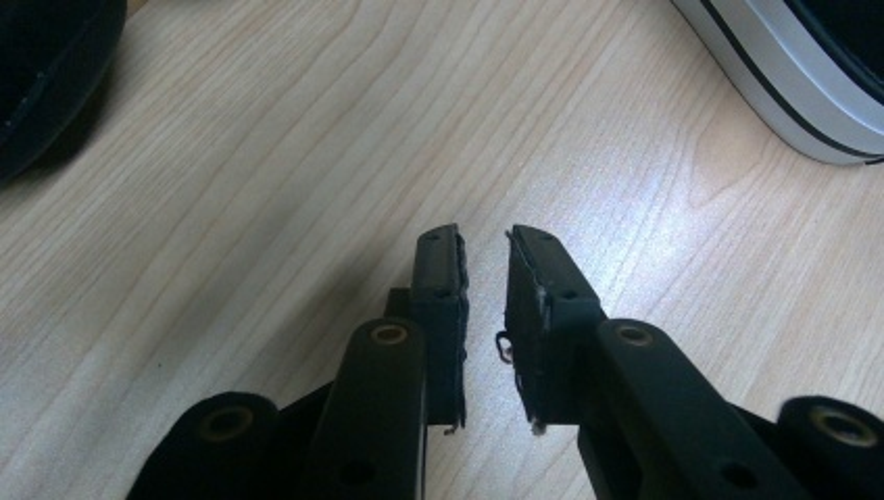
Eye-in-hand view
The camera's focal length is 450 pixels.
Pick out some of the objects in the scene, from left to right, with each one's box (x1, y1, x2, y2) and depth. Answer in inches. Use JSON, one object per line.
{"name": "black object", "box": [0, 0, 127, 181], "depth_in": 3.9}
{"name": "black object", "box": [129, 225, 469, 500], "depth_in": 2.5}
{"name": "black object", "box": [498, 225, 884, 498], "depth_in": 2.5}
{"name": "silver and black device", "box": [673, 0, 884, 165], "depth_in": 5.4}

